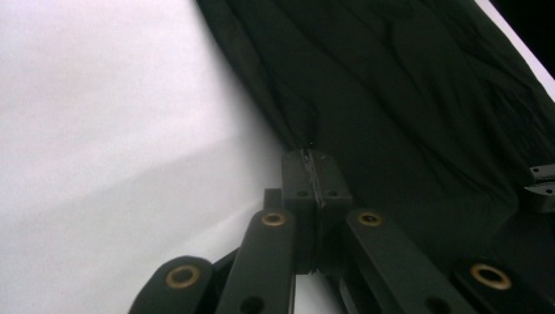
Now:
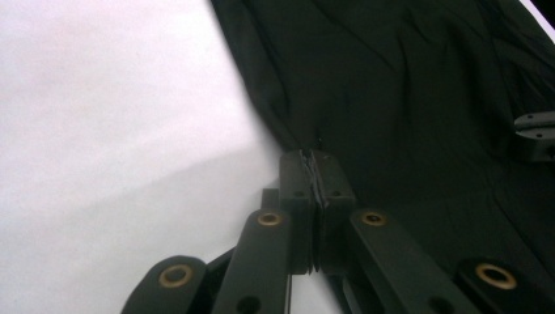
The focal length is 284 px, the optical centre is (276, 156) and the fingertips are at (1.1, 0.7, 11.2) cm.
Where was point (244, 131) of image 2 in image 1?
[235, 125]
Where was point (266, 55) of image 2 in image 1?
[259, 59]
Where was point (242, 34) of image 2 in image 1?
[233, 43]
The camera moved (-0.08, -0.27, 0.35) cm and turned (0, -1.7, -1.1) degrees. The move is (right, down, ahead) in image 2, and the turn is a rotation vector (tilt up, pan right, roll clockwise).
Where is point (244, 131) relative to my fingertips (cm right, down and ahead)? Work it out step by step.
Same point in image 1: (235, 125)
Lens distortion: small
Without the rotation = (235, 125) rotated by (0, 1.7, 1.1) degrees = (244, 124)
Shift in y = 124 - 131 = -7 px, too small to triangulate
Depth by eye: about 11.9 cm
Right of the camera = (x - centre x) * depth / focal length = (244 - 276) * 11.9 / 284 = -1.3 cm
Down from the camera = (y - centre y) * depth / focal length = (131 - 156) * 11.9 / 284 = -1.0 cm
Offset = (right, down, depth) - fingertips = (-1.3, -1.0, 11.9) - (1.1, 0.7, 11.2) = (-2.4, -1.7, 0.7) cm
Between the fingers? maybe
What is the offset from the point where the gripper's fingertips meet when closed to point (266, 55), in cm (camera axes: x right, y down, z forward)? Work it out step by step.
Same point in image 1: (259, 59)
Lens distortion: small
Without the rotation = (259, 59) rotated by (0, 1.7, 1.1) degrees = (269, 59)
Shift in y = 59 - 55 = 4 px, too small to triangulate
Depth by eye: about 12.7 cm
Right of the camera = (x - centre x) * depth / focal length = (266 - 276) * 12.7 / 284 = -0.4 cm
Down from the camera = (y - centre y) * depth / focal length = (55 - 156) * 12.7 / 284 = -4.5 cm
Offset = (right, down, depth) - fingertips = (-0.4, -4.5, 12.7) - (1.1, 0.7, 11.2) = (-1.5, -5.2, 1.5) cm
Between the fingers? no
